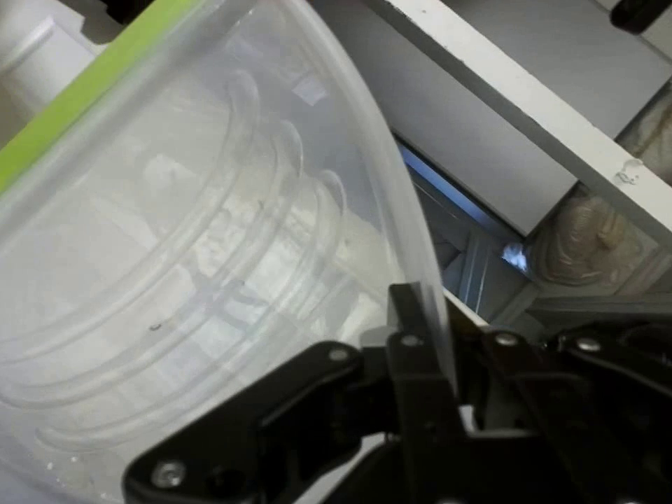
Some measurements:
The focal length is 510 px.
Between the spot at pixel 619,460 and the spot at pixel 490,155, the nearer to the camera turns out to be the spot at pixel 619,460.
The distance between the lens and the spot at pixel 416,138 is 218.4 cm.
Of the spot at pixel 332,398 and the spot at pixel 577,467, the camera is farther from the spot at pixel 332,398.
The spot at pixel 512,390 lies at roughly 10.0 cm from the camera.
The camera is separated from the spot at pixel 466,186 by 219.3 cm.
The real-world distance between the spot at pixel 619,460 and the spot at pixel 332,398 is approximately 5.5 cm.
